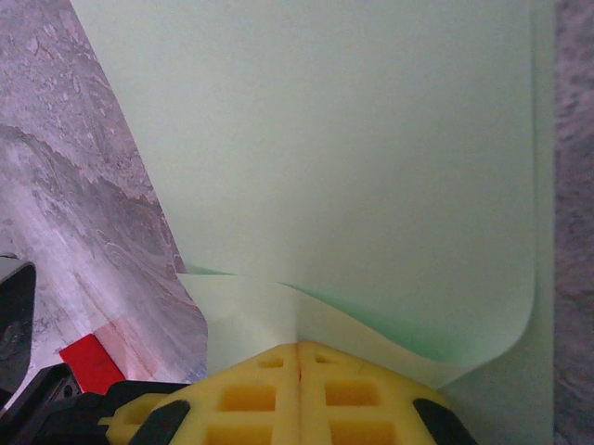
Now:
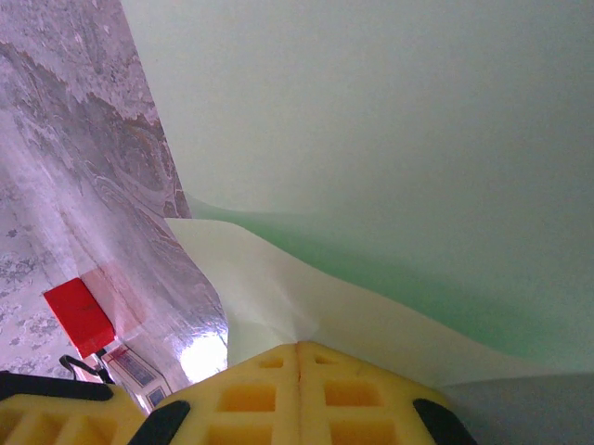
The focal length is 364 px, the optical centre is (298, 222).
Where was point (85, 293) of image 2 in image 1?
[99, 348]
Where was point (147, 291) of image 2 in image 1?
[155, 343]
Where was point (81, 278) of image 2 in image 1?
[94, 334]
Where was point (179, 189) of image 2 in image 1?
[177, 255]
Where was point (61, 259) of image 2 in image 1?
[74, 315]
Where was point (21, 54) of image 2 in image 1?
[41, 143]
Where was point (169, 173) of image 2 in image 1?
[168, 242]
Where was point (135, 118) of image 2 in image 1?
[137, 197]
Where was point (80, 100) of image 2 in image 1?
[91, 181]
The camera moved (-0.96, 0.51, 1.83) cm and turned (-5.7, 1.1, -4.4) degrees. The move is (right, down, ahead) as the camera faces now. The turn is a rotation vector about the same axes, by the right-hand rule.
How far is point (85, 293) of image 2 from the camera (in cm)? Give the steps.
In image 1: (99, 348)
Lens distortion: small
Corrected for the turn = (99, 348) rotated by (5.7, -1.1, 4.4) degrees = (88, 294)
Shift in x = 88 - 85 = 3 px, too small to triangulate
Depth by eye: about 31.3 cm
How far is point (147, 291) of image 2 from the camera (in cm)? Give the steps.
In image 1: (155, 343)
Lens distortion: small
Corrected for the turn = (155, 343) rotated by (5.7, -1.1, 4.4) degrees = (143, 294)
Shift in x = 143 - 147 = -4 px, too small to triangulate
Depth by eye: about 18.1 cm
